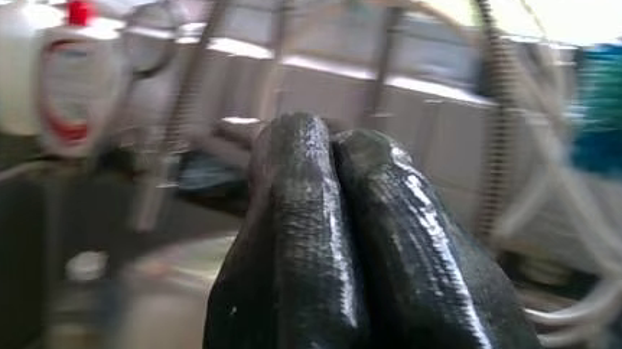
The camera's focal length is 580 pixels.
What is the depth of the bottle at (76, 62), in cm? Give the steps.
Physical size ≈ 8.3 cm
Endpoints: (41, 62), (124, 62)
Size in the image = 124 - 41 = 83 px
Distance from the camera = focal length · physical size / size in the image = 580 · 8.3 / 83 = 58.0 cm
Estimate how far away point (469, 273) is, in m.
0.060
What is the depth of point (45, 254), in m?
0.617
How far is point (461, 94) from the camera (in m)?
0.504
